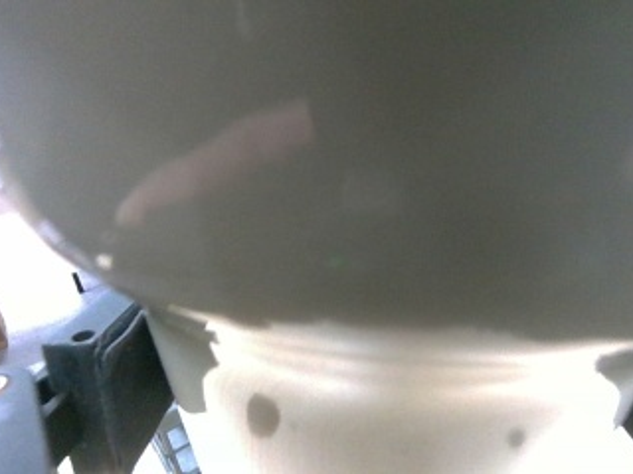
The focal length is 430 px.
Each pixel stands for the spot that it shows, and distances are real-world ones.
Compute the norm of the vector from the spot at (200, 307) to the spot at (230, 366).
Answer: 0.5 inches
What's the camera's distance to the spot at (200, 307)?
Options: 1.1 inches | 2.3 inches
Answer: 2.3 inches
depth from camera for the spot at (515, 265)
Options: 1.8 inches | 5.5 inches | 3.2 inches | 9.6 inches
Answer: 1.8 inches
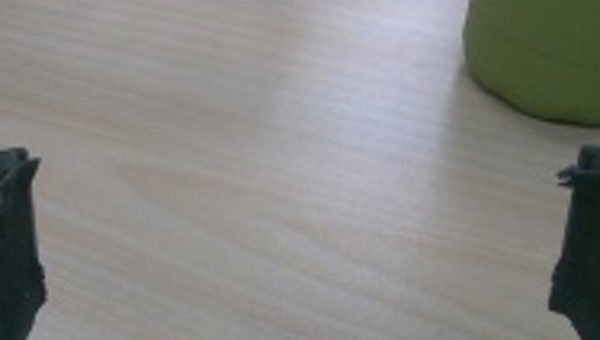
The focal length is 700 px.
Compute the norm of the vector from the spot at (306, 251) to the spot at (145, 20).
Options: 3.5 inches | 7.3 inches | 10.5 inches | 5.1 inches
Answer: 5.1 inches
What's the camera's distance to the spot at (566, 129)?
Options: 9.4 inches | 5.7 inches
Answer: 9.4 inches
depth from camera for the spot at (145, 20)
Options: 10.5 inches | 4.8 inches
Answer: 10.5 inches
